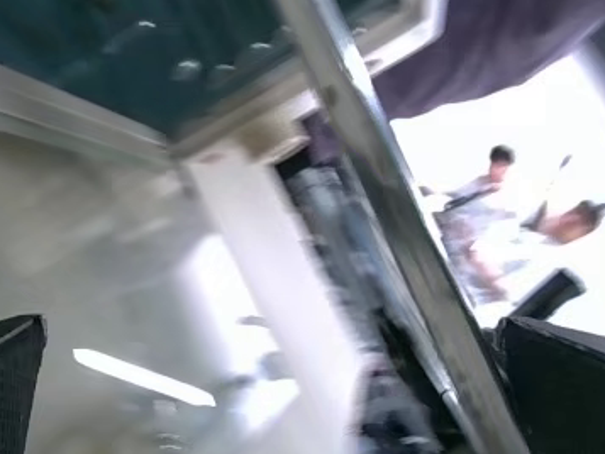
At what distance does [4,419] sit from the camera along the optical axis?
0.252 feet

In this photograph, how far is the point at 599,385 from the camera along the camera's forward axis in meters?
0.08

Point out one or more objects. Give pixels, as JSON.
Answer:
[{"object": "dropped glass door", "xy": [104, 439]}]

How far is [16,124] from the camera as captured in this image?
0.812ft

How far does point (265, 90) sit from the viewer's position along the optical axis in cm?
39.8

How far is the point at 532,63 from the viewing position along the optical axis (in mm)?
1004

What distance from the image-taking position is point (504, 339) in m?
0.10
